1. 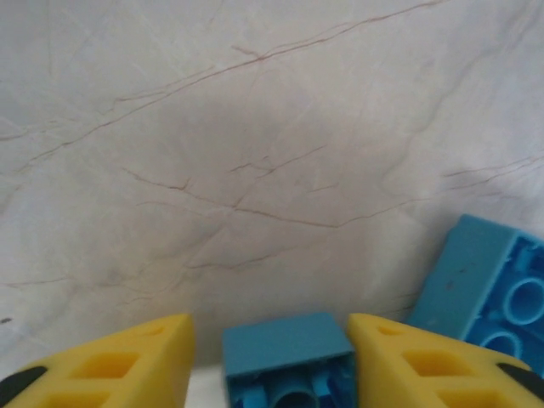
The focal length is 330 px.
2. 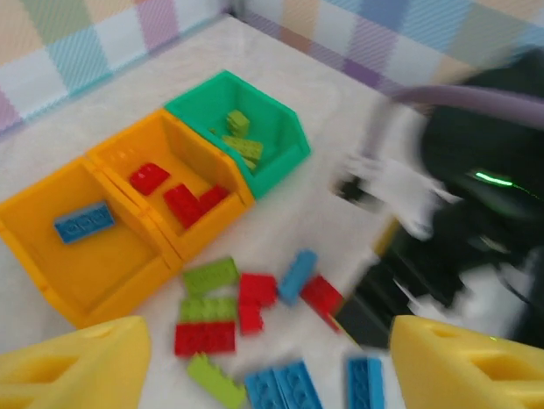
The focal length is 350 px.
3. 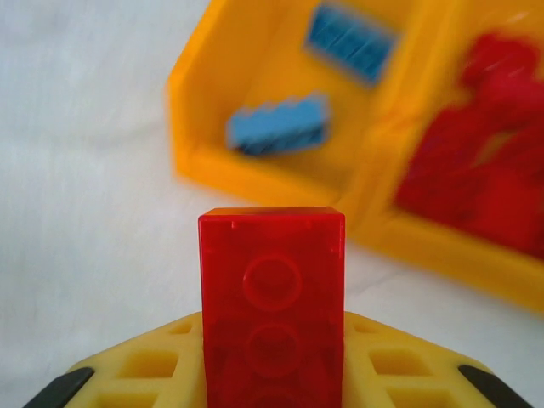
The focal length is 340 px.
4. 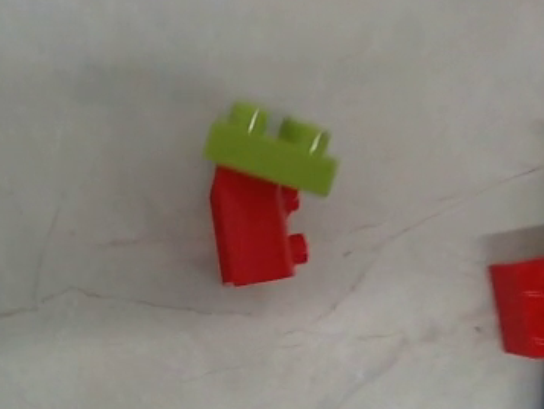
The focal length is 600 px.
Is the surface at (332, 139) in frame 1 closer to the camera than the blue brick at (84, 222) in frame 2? yep
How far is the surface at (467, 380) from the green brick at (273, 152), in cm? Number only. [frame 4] 11.7
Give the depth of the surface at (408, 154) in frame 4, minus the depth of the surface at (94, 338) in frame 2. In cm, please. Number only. 13.6
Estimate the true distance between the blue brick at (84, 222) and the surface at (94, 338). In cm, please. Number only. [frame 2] 39.7
